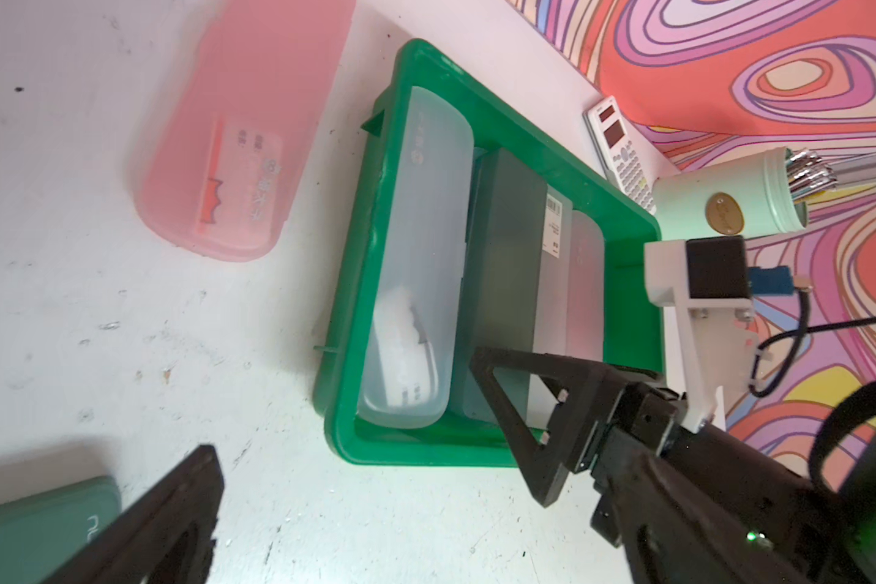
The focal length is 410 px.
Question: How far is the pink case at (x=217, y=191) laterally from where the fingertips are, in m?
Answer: left: 0.109 m

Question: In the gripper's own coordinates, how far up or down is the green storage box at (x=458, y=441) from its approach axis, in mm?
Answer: down: 129 mm

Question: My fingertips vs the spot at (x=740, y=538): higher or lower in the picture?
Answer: higher

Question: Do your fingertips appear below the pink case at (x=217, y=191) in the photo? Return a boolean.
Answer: true

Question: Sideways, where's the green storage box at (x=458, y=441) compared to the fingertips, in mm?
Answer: right: 25 mm

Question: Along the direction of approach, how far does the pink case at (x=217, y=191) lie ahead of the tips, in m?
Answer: about 0.149 m

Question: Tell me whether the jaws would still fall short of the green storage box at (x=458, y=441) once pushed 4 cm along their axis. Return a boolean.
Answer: true

